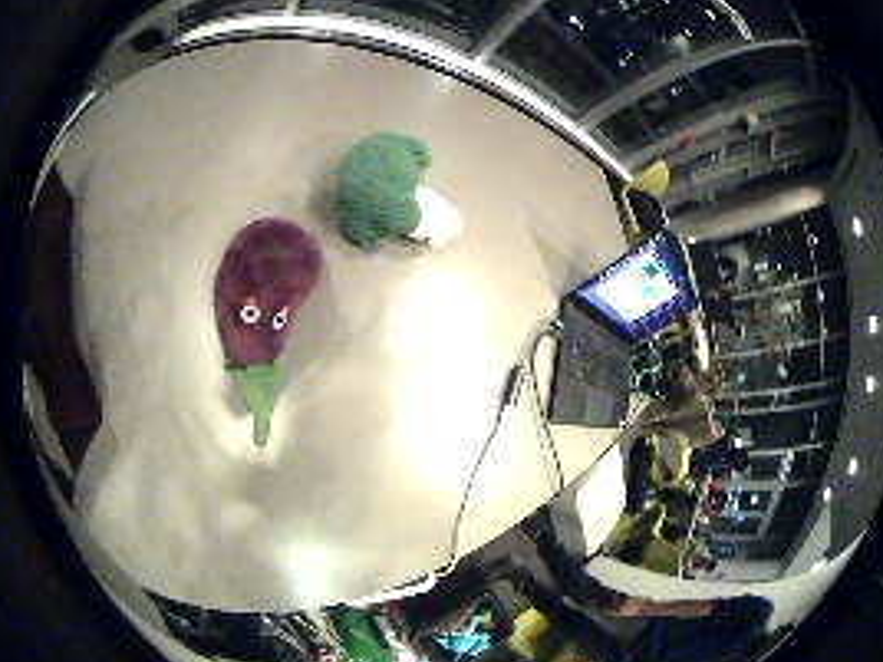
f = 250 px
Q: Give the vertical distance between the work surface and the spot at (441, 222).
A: It's 4 centimeters up.
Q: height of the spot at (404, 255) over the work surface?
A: It's 0 centimeters up.
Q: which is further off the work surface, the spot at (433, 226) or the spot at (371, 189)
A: It's the spot at (371, 189).
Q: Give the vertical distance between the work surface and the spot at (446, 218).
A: Its height is 4 centimeters.
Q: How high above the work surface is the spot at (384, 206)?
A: It's 8 centimeters up.
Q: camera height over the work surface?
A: The camera is at 29 centimeters.
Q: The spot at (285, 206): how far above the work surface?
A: It's 0 centimeters up.
